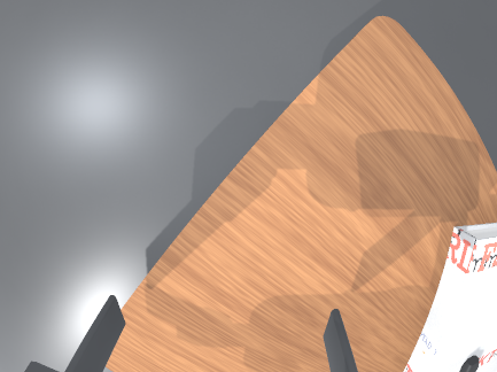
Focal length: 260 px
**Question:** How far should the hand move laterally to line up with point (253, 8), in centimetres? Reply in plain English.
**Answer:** Laterally, point (253, 8) lies away from the gripper tips by 1.0 cm to the right.

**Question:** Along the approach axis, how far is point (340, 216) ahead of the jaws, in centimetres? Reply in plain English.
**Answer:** The approach-axis offset between the TCP and point (340, 216) is 1.8 cm.

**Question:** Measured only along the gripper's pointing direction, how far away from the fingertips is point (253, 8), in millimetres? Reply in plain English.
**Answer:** The forward distance from the fingertips along the tool axis to point (253, 8) is 26 mm.

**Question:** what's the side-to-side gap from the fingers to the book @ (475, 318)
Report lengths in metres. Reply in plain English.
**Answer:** The off-center distance of the book @ (475, 318) from the gripper centerline is 0.121 m to the right.

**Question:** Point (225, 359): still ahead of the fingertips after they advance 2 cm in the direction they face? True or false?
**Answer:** False

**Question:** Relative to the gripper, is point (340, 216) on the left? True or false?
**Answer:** False

